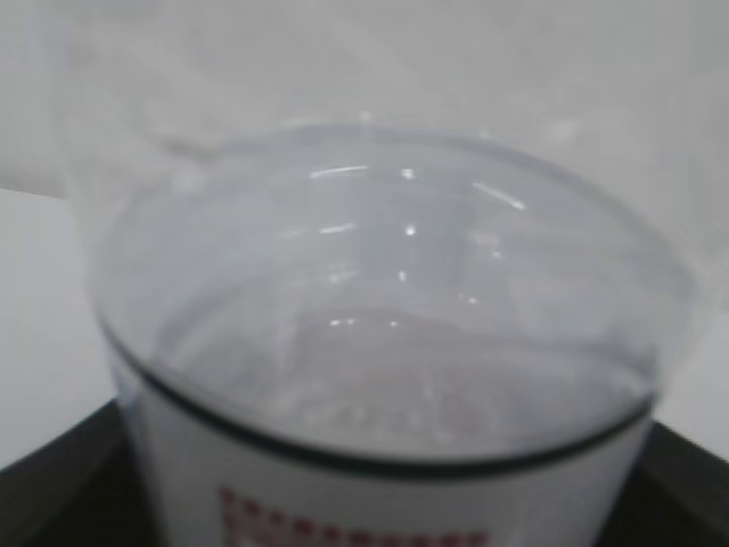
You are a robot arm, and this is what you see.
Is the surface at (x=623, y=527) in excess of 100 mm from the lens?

No

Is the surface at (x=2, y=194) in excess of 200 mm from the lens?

Yes

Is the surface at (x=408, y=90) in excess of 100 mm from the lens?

Yes

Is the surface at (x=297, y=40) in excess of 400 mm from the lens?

No

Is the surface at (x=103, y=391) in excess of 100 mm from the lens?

Yes

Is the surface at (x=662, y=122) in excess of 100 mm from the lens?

Yes

